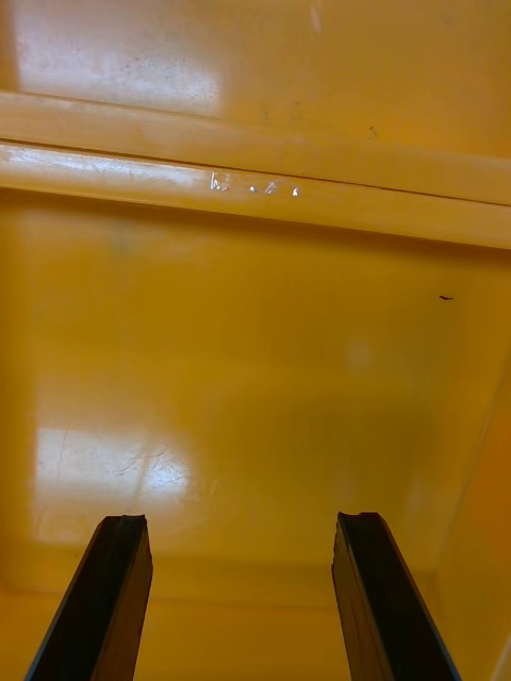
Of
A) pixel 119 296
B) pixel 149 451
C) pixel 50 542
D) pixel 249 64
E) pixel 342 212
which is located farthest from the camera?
pixel 50 542

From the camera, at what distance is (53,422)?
24.9cm

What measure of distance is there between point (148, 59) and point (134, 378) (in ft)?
0.530

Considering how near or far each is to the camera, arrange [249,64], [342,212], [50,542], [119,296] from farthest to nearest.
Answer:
[50,542] → [119,296] → [249,64] → [342,212]

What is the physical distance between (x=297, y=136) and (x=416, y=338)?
0.142 meters

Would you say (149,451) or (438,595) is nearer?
(149,451)

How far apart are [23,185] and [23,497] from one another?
20.7 centimetres

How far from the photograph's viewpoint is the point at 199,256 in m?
0.219

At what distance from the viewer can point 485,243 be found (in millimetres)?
156

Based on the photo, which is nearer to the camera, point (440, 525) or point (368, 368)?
point (368, 368)

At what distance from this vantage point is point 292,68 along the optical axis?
193 millimetres

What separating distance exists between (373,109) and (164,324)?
0.494 ft

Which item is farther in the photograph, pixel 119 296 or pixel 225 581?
pixel 225 581

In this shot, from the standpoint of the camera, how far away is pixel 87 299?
0.738 ft

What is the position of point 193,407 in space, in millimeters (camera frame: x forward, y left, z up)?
(247, 31, -45)

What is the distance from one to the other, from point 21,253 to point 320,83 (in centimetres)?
17.1

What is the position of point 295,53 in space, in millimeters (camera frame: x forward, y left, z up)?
(191, -23, 128)

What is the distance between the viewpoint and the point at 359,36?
0.621 ft

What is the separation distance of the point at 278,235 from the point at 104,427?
0.151m

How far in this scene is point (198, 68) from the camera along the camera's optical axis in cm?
19.2

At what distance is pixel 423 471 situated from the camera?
0.874 ft

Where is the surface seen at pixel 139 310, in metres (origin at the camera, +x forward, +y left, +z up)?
(0.228, 0.057, 0.011)

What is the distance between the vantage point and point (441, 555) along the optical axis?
28.8 centimetres
